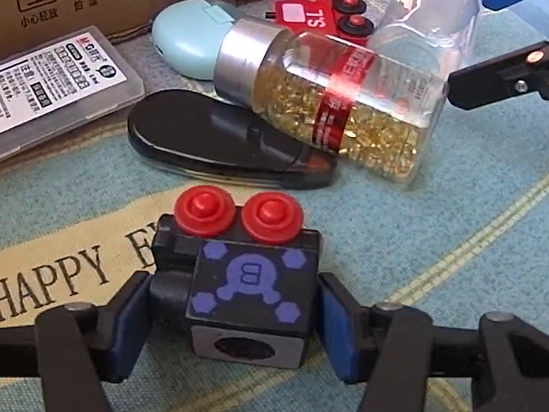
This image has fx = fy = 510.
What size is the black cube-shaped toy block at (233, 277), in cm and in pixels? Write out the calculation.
Physical size ~ 4.5 cm
Opposite edges: (226, 360), (240, 208)
Size in the image = sqrt((240 - 226)**2 + (360 - 208)**2) = 153 px
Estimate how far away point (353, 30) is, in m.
0.240
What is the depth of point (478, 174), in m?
0.214
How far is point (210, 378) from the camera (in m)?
0.147
